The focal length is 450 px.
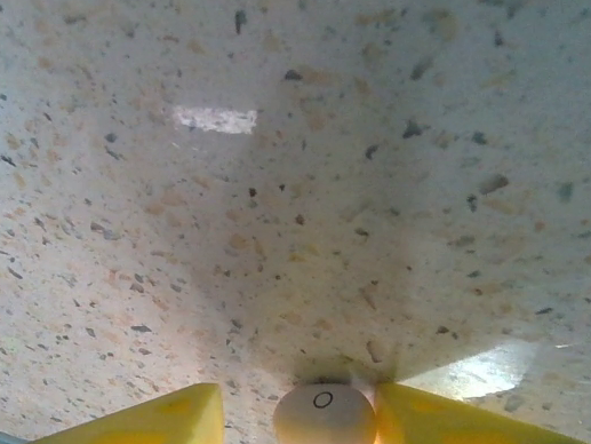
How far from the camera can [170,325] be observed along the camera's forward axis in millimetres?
99

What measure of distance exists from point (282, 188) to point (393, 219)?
0.017 m

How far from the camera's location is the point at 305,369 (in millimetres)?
93

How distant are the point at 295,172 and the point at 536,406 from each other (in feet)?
0.198

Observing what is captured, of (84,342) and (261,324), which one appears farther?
(84,342)

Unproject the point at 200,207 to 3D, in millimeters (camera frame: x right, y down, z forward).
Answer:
(-16, -2, 75)

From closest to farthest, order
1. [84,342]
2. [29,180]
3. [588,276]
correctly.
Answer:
[588,276] < [29,180] < [84,342]

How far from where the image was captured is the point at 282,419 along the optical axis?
0.287 feet

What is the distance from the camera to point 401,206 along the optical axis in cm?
6.3

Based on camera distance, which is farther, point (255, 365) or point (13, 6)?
point (255, 365)

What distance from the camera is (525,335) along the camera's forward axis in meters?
0.070

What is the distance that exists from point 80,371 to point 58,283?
3.8 centimetres

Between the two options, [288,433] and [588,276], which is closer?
[588,276]

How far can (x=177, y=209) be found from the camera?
3.03 inches

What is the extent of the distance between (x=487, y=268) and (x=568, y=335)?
0.017 meters

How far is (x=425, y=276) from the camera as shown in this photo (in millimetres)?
69

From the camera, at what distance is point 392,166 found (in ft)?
0.198

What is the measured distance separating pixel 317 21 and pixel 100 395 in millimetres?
126

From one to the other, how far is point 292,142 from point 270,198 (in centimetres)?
1.1

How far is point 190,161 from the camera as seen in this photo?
7.0 centimetres

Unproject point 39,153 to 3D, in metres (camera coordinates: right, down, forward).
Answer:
(-0.046, -0.012, 0.080)

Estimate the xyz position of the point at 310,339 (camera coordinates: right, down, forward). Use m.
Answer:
(0.003, 0.023, 0.087)

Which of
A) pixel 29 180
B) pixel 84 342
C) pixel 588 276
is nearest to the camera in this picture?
pixel 588 276
